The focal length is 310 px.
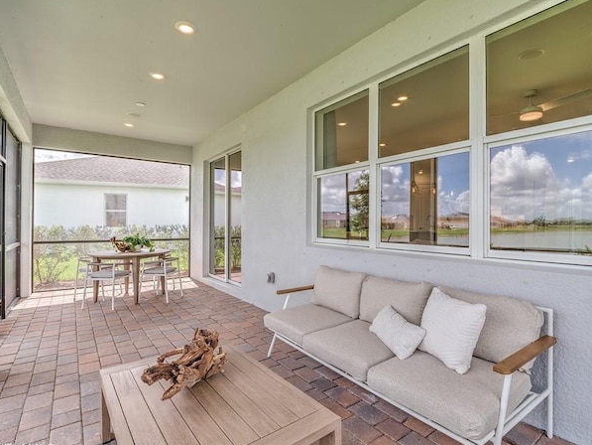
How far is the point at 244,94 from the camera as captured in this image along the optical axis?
410 cm

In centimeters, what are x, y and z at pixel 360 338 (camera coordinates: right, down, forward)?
(46, 81, 215)

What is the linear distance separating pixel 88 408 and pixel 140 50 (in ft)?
10.1

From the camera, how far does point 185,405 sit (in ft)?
4.62

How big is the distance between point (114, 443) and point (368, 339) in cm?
165

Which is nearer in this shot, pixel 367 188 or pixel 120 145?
pixel 367 188

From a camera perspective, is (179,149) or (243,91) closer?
(243,91)

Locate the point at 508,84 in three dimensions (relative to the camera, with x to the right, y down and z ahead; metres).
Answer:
(1.47, -0.95, 2.13)

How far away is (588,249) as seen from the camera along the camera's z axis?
1.75 metres

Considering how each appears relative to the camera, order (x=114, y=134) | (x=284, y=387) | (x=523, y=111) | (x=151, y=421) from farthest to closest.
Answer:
(x=114, y=134) > (x=523, y=111) > (x=284, y=387) > (x=151, y=421)

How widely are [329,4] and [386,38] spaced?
2.00 ft

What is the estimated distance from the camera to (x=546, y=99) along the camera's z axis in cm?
195

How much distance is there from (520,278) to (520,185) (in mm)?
616

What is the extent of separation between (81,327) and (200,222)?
10.0 ft

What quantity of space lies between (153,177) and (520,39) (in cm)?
761

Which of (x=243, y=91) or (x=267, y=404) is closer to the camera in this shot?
(x=267, y=404)

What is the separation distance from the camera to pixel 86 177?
705 cm

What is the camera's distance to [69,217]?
6046 mm

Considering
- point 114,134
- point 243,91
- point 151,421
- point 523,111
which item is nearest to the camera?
point 151,421

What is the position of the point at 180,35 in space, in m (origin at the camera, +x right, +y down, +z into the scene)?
(-1.03, -1.68, 2.76)

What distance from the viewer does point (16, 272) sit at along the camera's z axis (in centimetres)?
490

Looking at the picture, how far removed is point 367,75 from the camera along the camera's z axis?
2.87 m

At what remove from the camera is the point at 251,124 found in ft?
15.4
